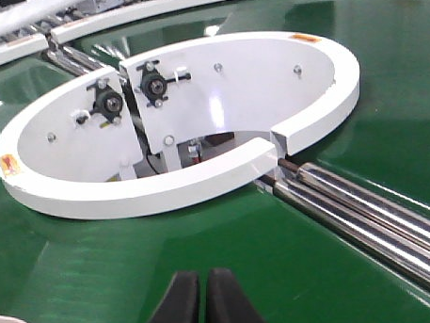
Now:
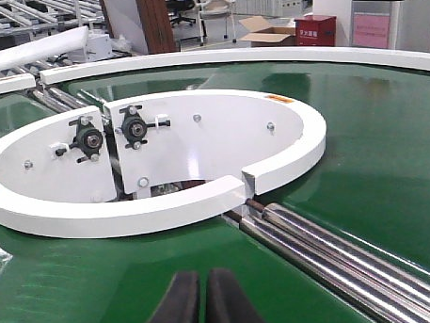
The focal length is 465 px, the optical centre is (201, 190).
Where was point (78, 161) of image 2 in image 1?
[101, 126]
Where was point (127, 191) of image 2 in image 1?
[153, 151]
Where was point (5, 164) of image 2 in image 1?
[27, 141]
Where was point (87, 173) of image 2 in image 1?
[112, 138]
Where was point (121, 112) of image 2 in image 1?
[139, 70]
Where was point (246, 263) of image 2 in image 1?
[284, 234]
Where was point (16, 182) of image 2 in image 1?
[41, 158]
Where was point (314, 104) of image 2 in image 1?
[343, 40]
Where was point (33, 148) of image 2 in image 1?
[54, 119]
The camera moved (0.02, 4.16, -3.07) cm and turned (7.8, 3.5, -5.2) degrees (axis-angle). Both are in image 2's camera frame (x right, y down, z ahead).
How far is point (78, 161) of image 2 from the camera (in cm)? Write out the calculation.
Same point in image 1: (101, 126)
Lens distortion: small
Without the rotation = (101, 126) rotated by (-7.8, -3.5, 5.2) degrees = (76, 179)
Parallax in y = 179 − 161 = 18 px
Pixels from centre = 179 − 190 = -11 px
Depth = (focal length × move down − pixels from centre × move ahead) ÷ parallax = (465 × 4.16 − (-11) × (-3.07)) ÷ 18 = (1934.4 − 33.77) ÷ 18 = 1900.63 ÷ 18 = 105.6 cm
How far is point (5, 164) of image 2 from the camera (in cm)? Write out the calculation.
Same point in image 1: (27, 141)
Lens distortion: small
Without the rotation = (27, 141) rotated by (-7.8, -3.5, 5.2) degrees = (-2, 187)
Parallax in y = 187 − 164 = 23 px
Pixels from centre = 187 − 190 = -3 px
Depth = (focal length × move down − pixels from centre × move ahead) ÷ parallax = (465 × 4.16 − (-3) × (-3.07)) ÷ 23 = (1934.4 − 9.21) ÷ 23 = 1925.19 ÷ 23 = 83.7 cm
